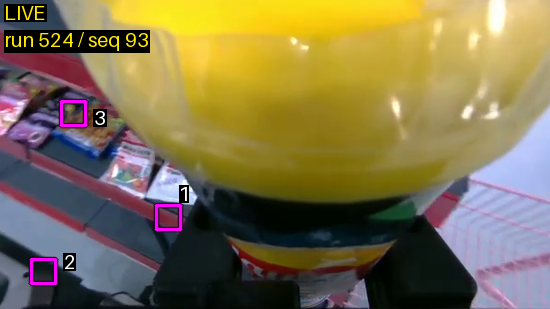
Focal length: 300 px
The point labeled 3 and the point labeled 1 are 40.3 centimetres apart.
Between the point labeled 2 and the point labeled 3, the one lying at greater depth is the point labeled 3.
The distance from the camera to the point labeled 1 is 69.8 centimetres.
